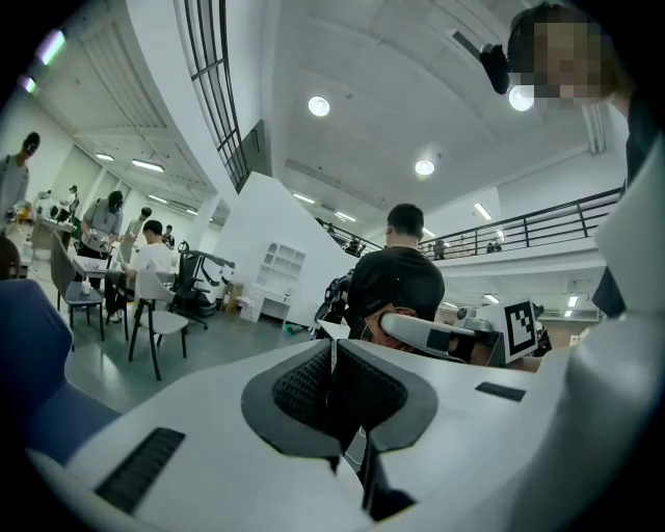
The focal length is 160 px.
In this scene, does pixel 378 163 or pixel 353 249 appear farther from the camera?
pixel 353 249

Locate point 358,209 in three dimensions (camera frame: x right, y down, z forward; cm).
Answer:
(153.1, -317.2, 890.7)

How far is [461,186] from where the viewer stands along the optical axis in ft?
15.14

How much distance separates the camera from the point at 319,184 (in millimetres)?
7943

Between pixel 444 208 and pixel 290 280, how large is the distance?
716.0 cm

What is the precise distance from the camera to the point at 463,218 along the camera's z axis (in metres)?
6.06

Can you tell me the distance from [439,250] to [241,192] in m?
6.77

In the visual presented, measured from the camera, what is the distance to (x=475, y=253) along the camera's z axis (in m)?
3.52

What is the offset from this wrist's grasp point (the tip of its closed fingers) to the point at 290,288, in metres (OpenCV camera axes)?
(-1.159, 0.627, 4.052)

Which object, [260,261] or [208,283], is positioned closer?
[208,283]

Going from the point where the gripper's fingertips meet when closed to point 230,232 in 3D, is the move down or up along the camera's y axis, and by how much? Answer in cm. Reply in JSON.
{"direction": "up", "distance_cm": 91.3}

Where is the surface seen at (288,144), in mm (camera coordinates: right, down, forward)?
(-1955, -5212, 5842)

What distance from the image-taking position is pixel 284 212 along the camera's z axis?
4.38 meters

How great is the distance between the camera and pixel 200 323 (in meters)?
2.12

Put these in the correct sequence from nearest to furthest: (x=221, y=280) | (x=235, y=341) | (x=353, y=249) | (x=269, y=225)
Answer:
(x=235, y=341) < (x=221, y=280) < (x=269, y=225) < (x=353, y=249)

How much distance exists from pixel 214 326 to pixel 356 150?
6955 mm

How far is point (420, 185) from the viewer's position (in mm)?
5644

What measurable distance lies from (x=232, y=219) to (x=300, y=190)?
6001 millimetres

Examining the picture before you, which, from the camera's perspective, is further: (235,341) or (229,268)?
(229,268)

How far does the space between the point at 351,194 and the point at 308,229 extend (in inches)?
178.98

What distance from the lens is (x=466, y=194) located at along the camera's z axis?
15.652ft

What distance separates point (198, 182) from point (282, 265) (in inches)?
124.71

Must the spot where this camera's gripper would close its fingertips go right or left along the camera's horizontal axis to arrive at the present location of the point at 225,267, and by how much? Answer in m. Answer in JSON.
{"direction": "left", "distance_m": 2.400}

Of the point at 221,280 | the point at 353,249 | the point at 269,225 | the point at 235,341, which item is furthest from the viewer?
the point at 353,249

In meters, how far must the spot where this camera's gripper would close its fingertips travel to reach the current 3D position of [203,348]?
2.47

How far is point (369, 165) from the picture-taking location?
583.5cm

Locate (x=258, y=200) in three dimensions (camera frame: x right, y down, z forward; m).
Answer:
(-2.186, -1.859, 4.190)
